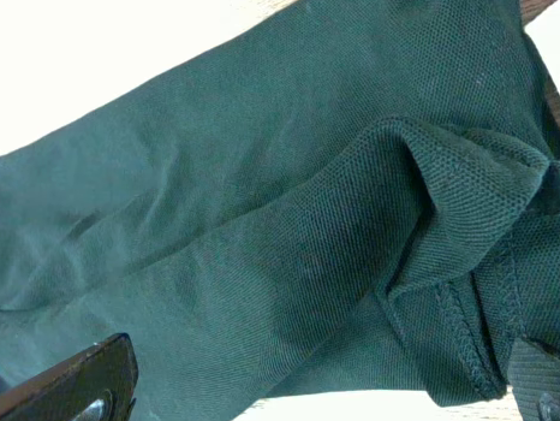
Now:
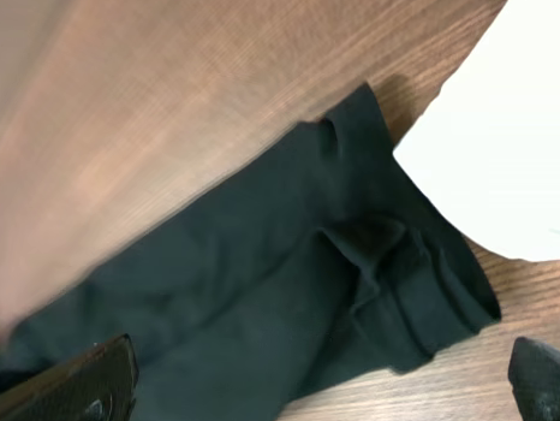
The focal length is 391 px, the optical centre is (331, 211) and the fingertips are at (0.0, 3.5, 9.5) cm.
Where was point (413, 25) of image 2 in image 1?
out of view
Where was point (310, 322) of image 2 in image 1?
[317, 295]
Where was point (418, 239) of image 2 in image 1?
out of view
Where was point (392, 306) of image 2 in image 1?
[467, 300]
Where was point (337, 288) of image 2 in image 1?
[375, 251]
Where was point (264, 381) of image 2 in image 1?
[214, 367]
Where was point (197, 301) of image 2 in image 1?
[131, 232]
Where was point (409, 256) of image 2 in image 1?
[532, 216]
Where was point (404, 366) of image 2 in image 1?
[451, 395]
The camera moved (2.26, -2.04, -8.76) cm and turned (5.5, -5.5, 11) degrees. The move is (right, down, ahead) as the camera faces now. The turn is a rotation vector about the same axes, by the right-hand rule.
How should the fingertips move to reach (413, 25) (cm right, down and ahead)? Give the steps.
Same point in image 1: out of view, so can't triangulate
Depth by eye ≈ 19.7 cm
Right of the camera = (x - centre x) · depth / focal length = (413 - 331) · 19.7 / 391 = 4.1 cm
Down from the camera = (y - centre y) · depth / focal length = (25 - 211) · 19.7 / 391 = -9.4 cm
From the fingertips = (right, down, depth) - fingertips = (4.1, -9.4, 19.7) - (0.0, 3.5, 9.5) = (4.1, -12.9, 10.2) cm
If I closed now, would that point be between the fingertips? no
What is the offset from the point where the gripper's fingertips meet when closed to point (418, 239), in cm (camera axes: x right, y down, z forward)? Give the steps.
Same point in image 1: out of view, so can't triangulate
Depth by eye ≈ 17.3 cm
Right of the camera = (x - centre x) · depth / focal length = (418 - 331) · 17.3 / 391 = 3.8 cm
Down from the camera = (y - centre y) · depth / focal length = (239 - 211) · 17.3 / 391 = 1.2 cm
From the fingertips = (right, down, depth) - fingertips = (3.8, 1.2, 17.3) - (0.0, 3.5, 9.5) = (3.8, -2.3, 7.8) cm
If I closed now, would that point be between the fingertips? no
